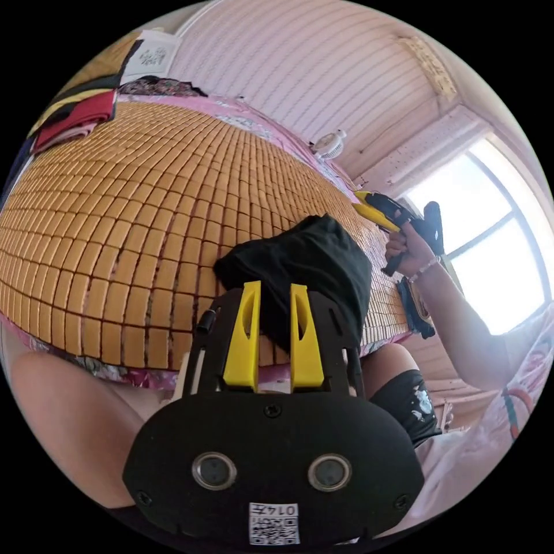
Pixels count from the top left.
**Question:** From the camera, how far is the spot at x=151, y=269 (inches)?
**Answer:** Roughly 6.7 in

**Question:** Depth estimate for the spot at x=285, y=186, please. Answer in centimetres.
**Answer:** Roughly 49.8 cm

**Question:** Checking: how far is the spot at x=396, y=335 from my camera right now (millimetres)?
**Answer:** Roughly 560 mm

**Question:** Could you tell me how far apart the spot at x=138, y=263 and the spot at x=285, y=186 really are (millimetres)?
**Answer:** Roughly 497 mm

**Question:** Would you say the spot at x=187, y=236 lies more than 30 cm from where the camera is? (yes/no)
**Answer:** No

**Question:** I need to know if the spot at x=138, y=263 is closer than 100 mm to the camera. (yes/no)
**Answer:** No

